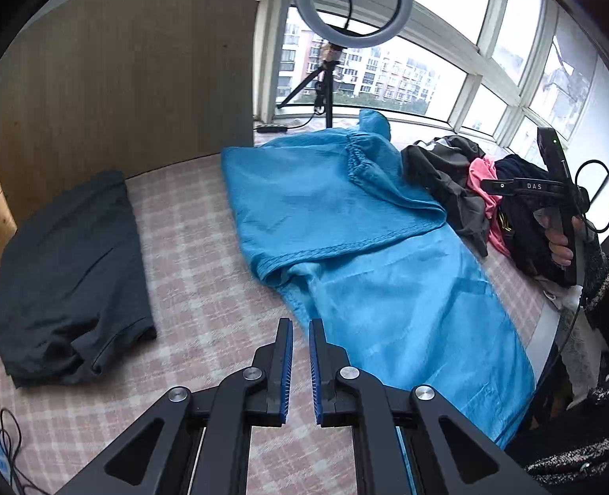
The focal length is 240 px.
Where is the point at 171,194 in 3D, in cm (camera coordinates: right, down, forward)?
(-20.4, -8.4, 32.9)

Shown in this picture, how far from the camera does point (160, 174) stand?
35.5cm

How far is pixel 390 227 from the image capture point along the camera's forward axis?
1.081ft

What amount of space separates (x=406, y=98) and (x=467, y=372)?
2.834 ft

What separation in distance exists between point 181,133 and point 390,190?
1.177 ft

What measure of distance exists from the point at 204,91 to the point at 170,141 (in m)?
0.103

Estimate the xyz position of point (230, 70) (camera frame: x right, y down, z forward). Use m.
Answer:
(-0.121, -0.297, 0.313)

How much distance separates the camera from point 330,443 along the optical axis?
168 millimetres

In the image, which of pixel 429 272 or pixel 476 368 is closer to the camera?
pixel 476 368

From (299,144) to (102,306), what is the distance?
398mm

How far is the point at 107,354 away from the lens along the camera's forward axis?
15.4cm

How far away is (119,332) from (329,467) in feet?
0.761

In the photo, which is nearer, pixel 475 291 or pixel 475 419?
pixel 475 419

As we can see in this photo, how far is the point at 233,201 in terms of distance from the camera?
30.8cm

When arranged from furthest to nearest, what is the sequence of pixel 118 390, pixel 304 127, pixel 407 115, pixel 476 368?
pixel 407 115 > pixel 304 127 > pixel 476 368 > pixel 118 390

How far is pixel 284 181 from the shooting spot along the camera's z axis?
34.5 centimetres

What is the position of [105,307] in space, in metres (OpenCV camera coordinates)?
(-0.191, 0.055, 0.171)

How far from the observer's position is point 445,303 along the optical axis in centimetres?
26.4

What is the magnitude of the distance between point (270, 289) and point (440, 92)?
3.326 feet

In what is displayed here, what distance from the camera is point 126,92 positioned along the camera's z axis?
0.243m

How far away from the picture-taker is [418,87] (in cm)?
67.6

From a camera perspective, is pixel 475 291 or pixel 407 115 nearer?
pixel 475 291

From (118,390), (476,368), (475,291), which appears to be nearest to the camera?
(118,390)
